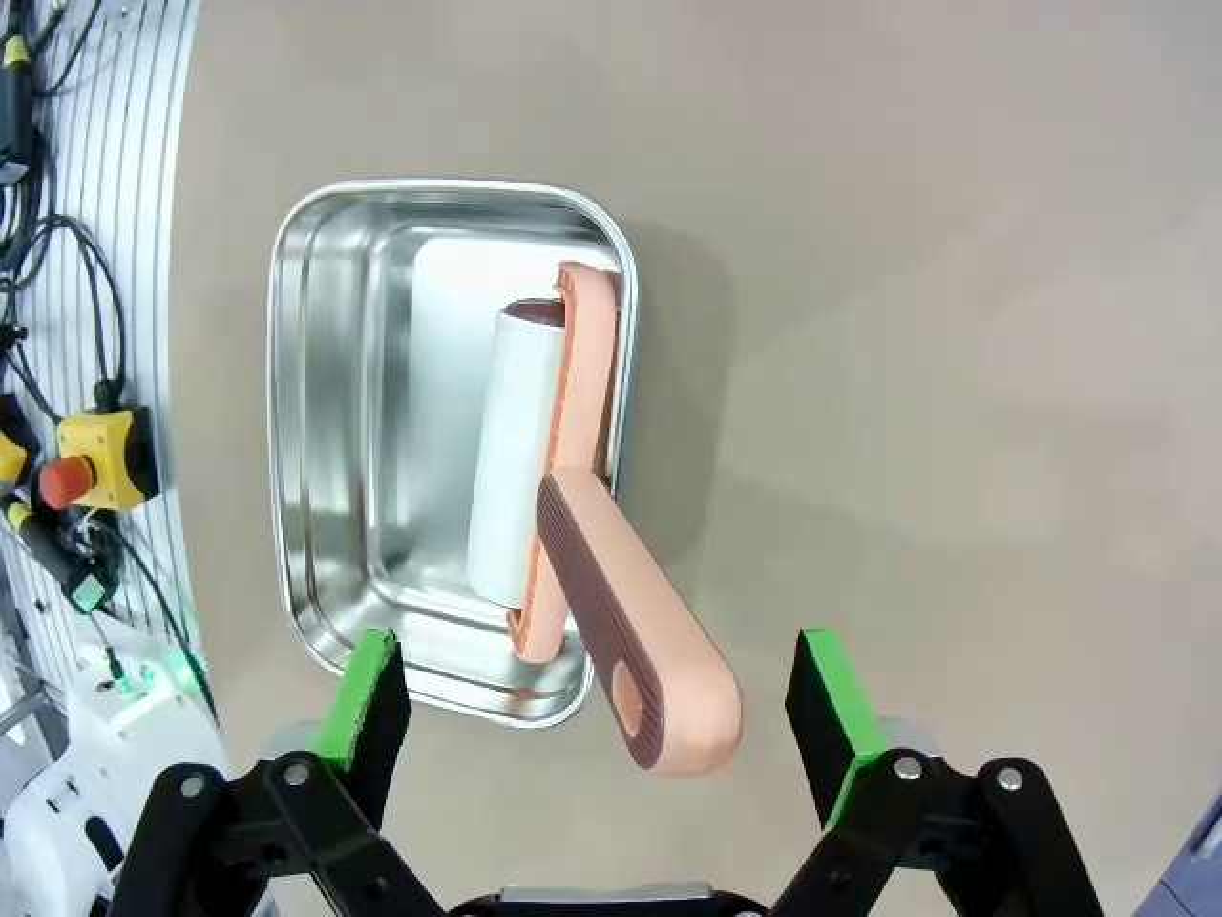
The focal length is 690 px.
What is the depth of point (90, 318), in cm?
48.3
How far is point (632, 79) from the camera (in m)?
0.223
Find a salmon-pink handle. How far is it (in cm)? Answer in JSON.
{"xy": [631, 612], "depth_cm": 13.3}
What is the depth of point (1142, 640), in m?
0.235
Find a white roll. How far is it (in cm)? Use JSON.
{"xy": [512, 449], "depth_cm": 22.3}
